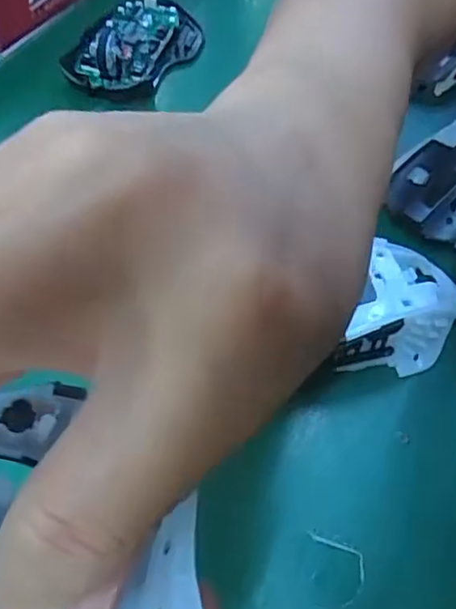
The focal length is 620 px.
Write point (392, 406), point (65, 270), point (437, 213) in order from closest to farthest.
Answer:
1. point (65, 270)
2. point (392, 406)
3. point (437, 213)

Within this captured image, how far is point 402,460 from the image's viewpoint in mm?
256

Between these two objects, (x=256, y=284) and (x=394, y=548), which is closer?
(x=256, y=284)

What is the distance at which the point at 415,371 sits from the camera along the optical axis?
281mm

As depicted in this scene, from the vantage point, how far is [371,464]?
25.2 centimetres

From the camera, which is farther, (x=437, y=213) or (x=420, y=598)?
(x=437, y=213)

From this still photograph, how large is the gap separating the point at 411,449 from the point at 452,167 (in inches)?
5.94

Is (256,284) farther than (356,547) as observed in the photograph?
No

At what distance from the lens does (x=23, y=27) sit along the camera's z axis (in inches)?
16.36

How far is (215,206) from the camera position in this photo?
3.71 inches

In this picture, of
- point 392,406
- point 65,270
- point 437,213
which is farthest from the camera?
point 437,213

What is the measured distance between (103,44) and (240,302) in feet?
1.098

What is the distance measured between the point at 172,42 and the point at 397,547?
1.102 ft

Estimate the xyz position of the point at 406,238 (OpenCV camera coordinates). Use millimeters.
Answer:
(92, -33, 319)

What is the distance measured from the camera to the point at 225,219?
0.308 feet

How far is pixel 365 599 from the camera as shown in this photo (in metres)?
0.223

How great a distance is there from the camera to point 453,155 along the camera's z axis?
0.328m

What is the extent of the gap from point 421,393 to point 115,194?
0.725 feet

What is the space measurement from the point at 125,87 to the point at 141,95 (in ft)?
0.041

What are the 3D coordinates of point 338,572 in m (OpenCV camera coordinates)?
(0.042, 0.101, 0.227)

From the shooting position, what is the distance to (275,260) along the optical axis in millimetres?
94

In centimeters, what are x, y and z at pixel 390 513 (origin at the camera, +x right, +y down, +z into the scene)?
(6.5, 8.4, 24.2)

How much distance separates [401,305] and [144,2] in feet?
0.990
